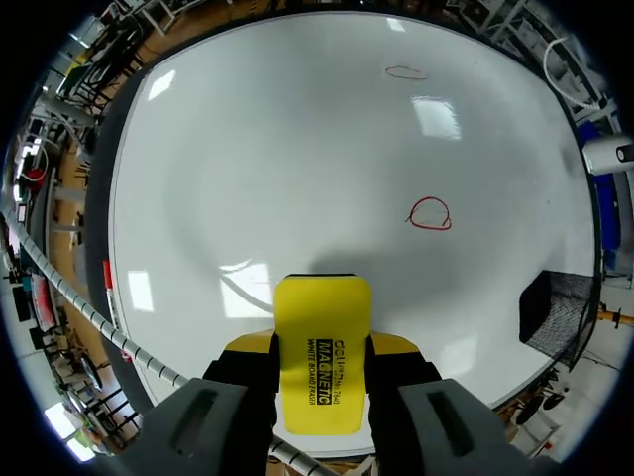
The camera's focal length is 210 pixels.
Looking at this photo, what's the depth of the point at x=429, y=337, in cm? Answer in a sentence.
The estimated depth of the point at x=429, y=337 from the camera is 15.2 cm.
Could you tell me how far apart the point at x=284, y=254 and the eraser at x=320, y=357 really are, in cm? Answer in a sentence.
From the point at x=284, y=254 to the eraser at x=320, y=357 it is 8.5 cm.
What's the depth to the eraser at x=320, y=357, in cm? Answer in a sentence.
The eraser at x=320, y=357 has a depth from the camera of 8.9 cm.
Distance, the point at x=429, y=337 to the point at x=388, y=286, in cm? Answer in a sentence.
The distance separating the point at x=429, y=337 and the point at x=388, y=286 is roughly 6.5 cm.
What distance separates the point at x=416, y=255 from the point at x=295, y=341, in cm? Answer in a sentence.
Measured point to point, the point at x=416, y=255 and the point at x=295, y=341 are 11.3 cm apart.
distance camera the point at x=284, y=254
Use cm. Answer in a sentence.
In this image, the depth of the point at x=284, y=254 is roughly 15.6 cm.
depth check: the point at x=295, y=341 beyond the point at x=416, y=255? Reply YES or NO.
NO
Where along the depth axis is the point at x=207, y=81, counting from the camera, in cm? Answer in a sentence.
In camera coordinates, the point at x=207, y=81 has a depth of 16.2 cm.
